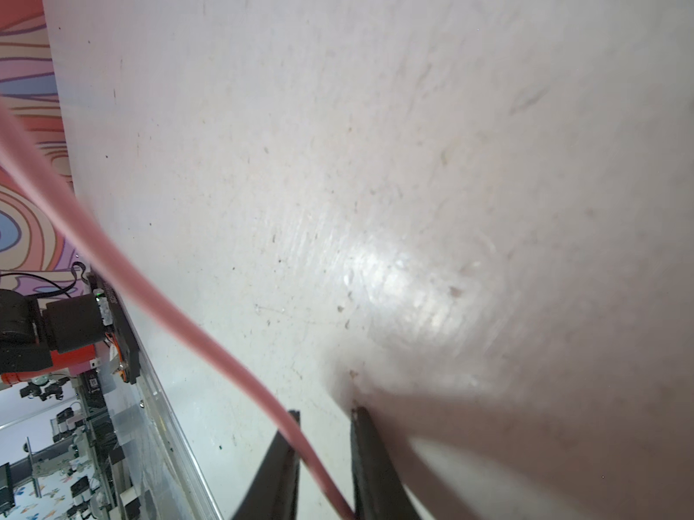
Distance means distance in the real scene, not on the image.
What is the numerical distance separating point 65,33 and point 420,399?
476 mm

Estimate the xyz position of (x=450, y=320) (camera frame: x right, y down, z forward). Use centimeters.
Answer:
(2.4, 1.4, 7.1)

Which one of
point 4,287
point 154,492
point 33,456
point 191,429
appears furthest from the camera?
point 33,456

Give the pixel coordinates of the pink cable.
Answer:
[107, 243]

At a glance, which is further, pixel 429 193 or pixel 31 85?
pixel 31 85

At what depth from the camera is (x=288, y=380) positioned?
0.12 metres

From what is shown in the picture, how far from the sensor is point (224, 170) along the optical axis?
125 millimetres

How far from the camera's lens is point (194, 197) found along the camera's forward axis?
0.15 meters

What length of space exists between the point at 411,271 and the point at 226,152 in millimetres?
94

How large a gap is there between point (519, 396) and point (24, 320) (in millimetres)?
456

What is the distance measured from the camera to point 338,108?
7.9cm

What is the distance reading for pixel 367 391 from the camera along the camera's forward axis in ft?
0.30

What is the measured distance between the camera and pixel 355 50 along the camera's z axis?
7.3 centimetres

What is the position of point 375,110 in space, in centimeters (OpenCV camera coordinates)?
(0.7, -3.4, 7.2)

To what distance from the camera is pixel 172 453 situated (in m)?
0.30

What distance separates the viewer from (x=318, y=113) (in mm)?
84

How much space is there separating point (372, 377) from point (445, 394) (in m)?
0.02

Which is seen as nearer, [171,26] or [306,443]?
[306,443]
